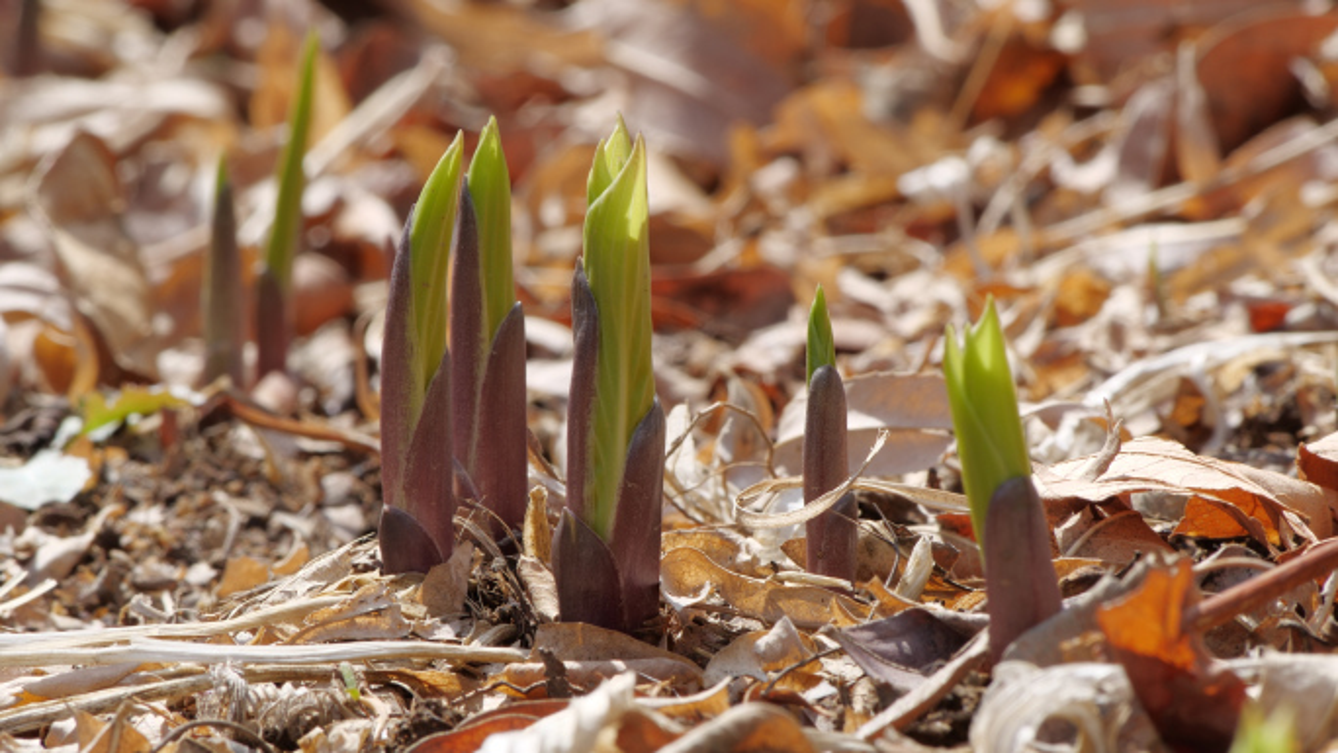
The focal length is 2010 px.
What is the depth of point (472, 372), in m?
0.49
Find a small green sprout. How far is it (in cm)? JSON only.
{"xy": [998, 484], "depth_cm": 41.3}
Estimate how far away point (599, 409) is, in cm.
44.9
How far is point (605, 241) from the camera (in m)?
0.44
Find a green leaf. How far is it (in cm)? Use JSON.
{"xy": [617, 315], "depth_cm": 44.2}
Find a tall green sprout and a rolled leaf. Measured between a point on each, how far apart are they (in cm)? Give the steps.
Tall green sprout: pixel (419, 382), depth: about 48.1 cm
Rolled leaf: pixel (611, 409), depth: about 44.9 cm
Gap in the image plane: about 4.7 cm
Depth gap = 48.1 - 44.9 = 3.2 cm
Straight-line distance = sqrt(gap in the image plane^2 + depth gap^2) = sqrt(4.7^2 + 3.2^2) = 5.7 cm
